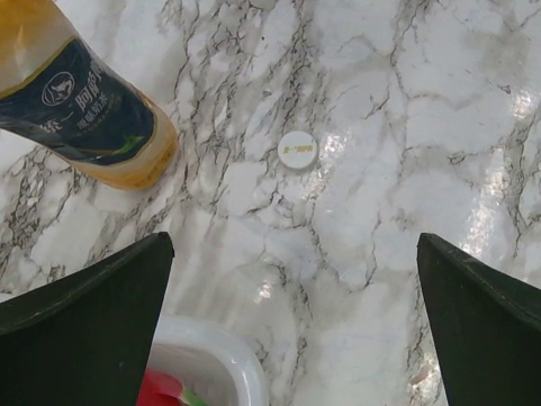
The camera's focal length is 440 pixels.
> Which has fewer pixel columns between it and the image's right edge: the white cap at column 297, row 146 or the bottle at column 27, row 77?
The white cap
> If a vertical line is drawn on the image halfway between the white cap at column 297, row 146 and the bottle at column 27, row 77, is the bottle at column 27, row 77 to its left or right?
Left
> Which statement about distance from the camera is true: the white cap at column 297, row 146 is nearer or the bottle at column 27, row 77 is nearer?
The bottle is nearer
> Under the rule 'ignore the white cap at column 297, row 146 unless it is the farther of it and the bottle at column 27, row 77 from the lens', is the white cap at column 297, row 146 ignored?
No
